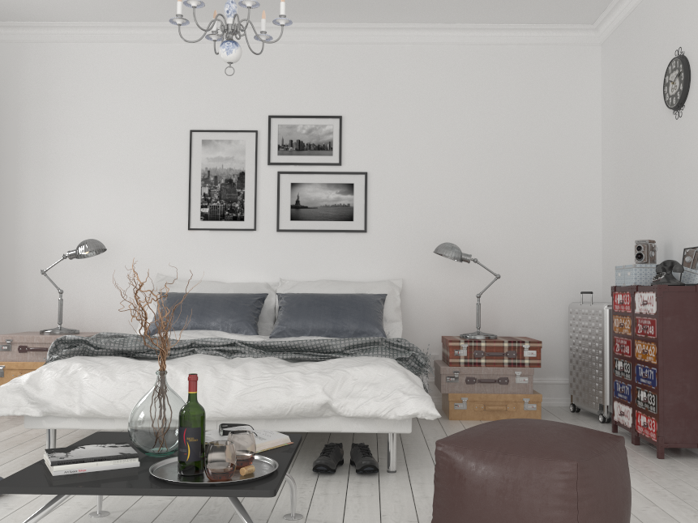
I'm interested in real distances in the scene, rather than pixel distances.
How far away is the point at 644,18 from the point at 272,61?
2804 mm

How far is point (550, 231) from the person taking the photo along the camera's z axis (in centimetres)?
570

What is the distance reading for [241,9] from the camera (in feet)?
18.0

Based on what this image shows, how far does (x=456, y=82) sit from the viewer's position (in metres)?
5.78

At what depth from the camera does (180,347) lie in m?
3.89

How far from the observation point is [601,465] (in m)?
2.28

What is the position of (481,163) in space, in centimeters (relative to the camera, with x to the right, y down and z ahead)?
(107, -78, 574)

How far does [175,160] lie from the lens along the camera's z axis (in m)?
5.82

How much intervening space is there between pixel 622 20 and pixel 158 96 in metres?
3.62

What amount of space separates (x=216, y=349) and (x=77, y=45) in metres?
3.35

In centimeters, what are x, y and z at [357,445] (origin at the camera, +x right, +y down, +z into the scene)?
(4, 91, 355)

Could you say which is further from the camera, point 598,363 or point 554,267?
point 554,267

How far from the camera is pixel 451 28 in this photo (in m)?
5.74

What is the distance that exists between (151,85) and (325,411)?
3.59 metres

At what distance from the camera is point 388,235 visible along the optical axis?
5742mm

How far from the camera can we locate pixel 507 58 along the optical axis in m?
5.78

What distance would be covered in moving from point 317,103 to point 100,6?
1.79 metres

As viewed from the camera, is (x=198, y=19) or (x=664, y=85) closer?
(x=664, y=85)

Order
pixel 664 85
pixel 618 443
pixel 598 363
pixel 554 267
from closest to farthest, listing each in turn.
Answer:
pixel 618 443, pixel 664 85, pixel 598 363, pixel 554 267

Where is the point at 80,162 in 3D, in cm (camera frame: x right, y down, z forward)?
(-216, -80, 584)

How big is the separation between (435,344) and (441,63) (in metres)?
2.26

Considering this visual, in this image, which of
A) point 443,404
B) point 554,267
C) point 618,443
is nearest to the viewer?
point 618,443

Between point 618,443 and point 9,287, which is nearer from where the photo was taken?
point 618,443
